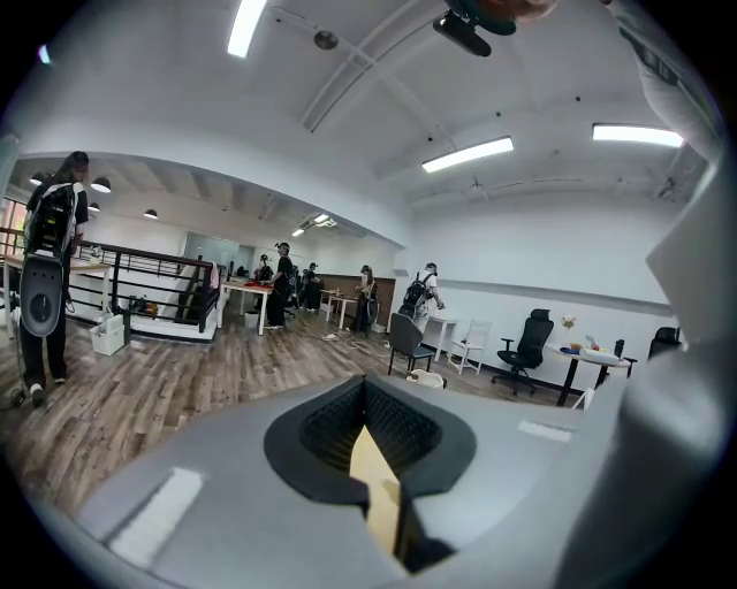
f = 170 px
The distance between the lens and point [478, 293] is 2.97 metres.
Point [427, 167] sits 2.13 metres from the camera.
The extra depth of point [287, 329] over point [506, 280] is 0.68 metres.
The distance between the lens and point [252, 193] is 4.24 metres.
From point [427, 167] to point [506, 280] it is 2.27 metres.
